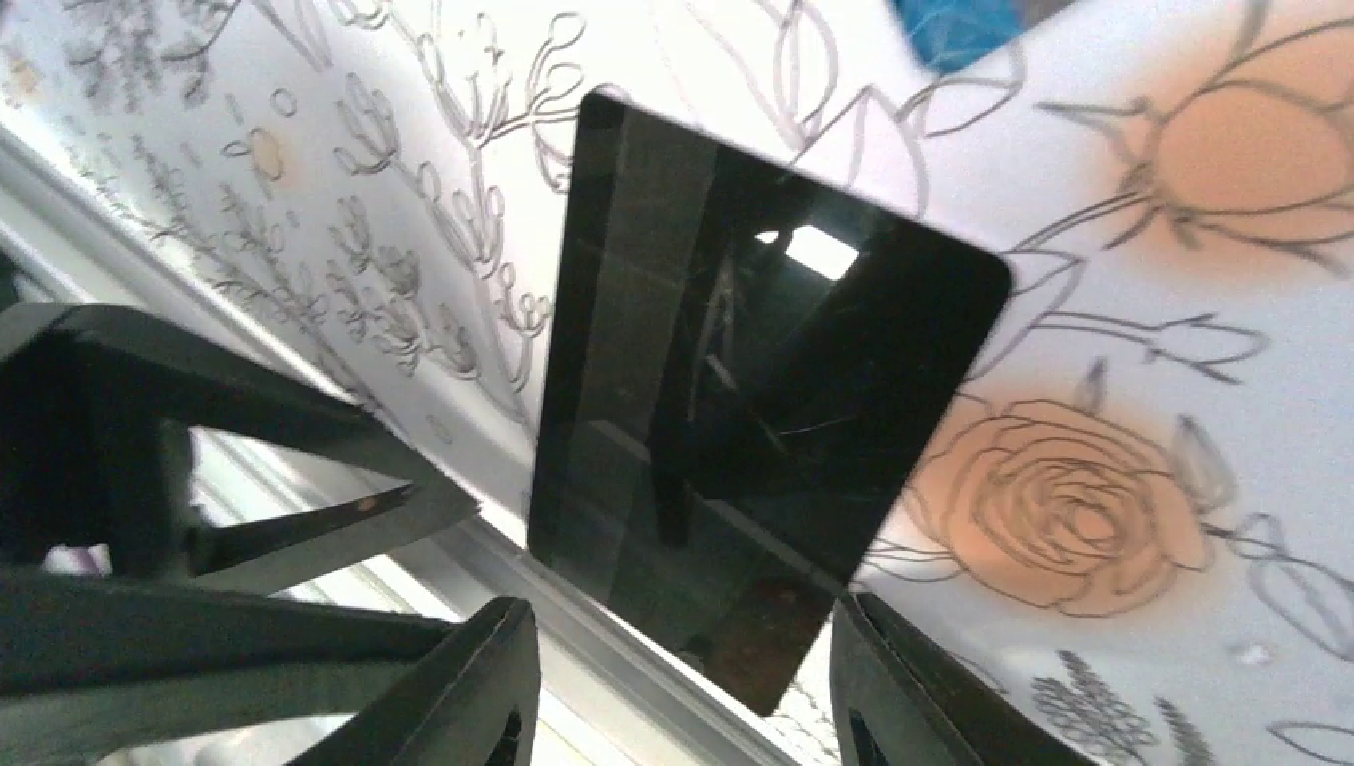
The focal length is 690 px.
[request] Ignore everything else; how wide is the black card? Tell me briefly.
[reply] Probably around 5.4 centimeters.
